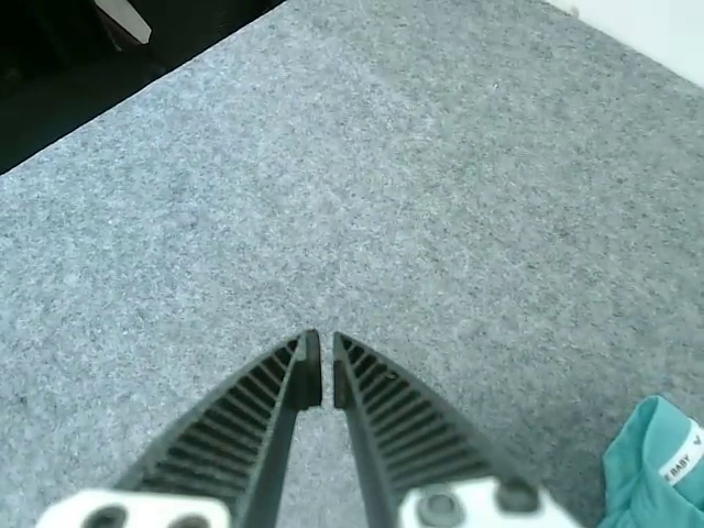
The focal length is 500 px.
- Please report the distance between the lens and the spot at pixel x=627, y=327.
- 30.9 centimetres
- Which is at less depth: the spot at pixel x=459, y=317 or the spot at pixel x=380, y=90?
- the spot at pixel x=459, y=317
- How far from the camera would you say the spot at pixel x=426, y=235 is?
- 34.0 centimetres
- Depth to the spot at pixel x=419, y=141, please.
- 37.5 centimetres
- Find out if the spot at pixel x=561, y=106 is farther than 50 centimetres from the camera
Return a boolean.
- false
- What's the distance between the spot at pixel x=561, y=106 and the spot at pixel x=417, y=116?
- 11.3 centimetres
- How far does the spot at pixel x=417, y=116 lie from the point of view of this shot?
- 38.6 centimetres
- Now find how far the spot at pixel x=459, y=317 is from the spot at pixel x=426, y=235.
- 6.2 centimetres
